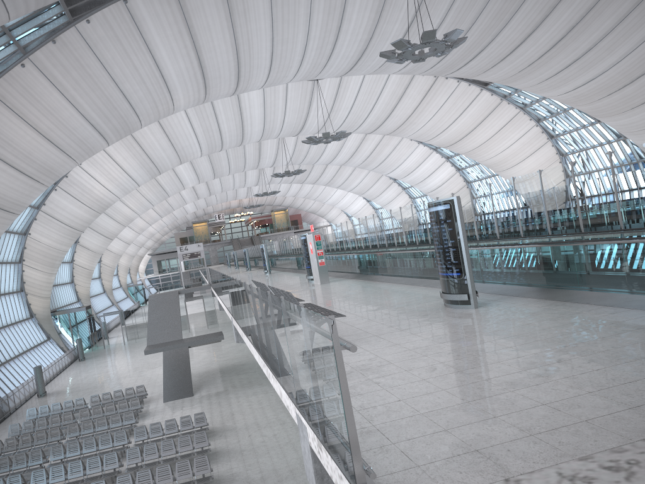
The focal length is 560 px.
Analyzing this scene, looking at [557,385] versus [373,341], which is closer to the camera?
[557,385]

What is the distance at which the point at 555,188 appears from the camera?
1080 cm

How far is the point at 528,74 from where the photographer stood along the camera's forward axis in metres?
37.3

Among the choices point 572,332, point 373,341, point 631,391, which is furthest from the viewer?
point 373,341

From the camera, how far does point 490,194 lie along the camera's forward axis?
1305 cm

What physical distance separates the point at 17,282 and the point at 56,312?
24.3 feet

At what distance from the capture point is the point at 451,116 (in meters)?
51.3

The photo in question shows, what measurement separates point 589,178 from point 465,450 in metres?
7.65

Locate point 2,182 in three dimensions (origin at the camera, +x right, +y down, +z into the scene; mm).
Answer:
(-15610, -2907, 27277)

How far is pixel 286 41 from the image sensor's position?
2968 cm

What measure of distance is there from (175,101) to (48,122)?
7.13 meters

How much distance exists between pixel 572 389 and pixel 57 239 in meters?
47.0

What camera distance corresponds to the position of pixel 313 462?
5.01 metres

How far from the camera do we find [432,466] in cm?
353

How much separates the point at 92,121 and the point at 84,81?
2.74 metres

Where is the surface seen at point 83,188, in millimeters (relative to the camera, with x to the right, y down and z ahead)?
(-18713, -4216, 43728)

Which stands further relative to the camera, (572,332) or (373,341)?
(373,341)

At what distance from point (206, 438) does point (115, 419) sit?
6.22 metres

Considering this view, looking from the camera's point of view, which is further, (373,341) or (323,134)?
(323,134)

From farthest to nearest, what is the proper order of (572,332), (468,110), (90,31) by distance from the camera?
(468,110) → (90,31) → (572,332)

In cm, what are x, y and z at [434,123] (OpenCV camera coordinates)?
(1047, -1112, 5232)

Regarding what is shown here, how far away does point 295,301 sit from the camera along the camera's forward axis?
25.3 ft

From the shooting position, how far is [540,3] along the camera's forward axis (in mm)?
30845
